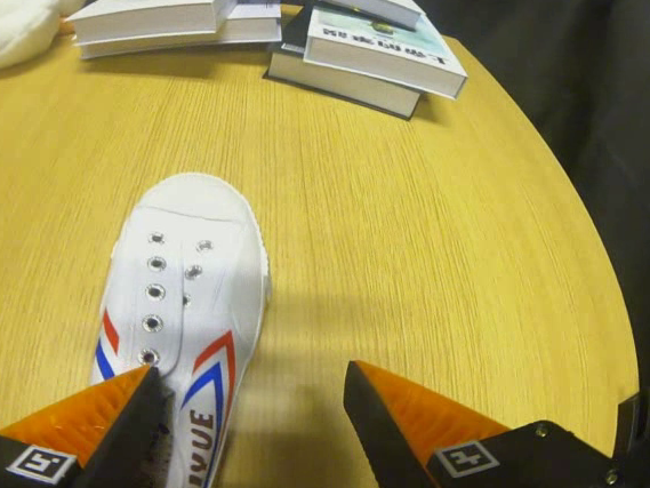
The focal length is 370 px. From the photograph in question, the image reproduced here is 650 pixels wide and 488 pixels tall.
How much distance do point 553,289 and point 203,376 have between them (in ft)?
0.923

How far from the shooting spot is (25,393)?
15.4 centimetres

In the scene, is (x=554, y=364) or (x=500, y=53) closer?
(x=554, y=364)

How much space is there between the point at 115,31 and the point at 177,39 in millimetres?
70

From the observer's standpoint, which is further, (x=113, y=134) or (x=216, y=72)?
(x=216, y=72)

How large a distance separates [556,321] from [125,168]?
0.379 m

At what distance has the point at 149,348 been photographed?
14.8 centimetres

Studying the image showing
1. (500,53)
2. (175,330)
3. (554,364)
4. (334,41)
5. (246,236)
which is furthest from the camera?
(500,53)

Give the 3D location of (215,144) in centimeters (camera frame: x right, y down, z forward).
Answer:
(-8.9, -9.5, 29.1)

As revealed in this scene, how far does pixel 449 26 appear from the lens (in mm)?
603

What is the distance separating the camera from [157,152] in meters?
0.275

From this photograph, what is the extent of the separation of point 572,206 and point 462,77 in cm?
19.5

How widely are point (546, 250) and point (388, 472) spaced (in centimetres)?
28.2

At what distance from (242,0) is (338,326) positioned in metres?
0.421

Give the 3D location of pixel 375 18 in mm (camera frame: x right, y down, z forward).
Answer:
(78, -314, 384)

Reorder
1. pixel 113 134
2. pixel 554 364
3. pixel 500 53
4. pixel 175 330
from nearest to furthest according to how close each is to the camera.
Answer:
pixel 175 330 < pixel 554 364 < pixel 113 134 < pixel 500 53

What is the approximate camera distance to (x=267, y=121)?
0.319 metres

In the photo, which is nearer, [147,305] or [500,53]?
[147,305]

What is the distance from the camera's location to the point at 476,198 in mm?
314

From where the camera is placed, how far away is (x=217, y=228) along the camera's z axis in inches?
7.49

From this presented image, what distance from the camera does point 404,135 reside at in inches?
13.49

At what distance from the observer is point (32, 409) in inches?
5.89

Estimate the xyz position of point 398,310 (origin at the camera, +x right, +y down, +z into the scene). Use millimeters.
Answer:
(50, 50, 243)
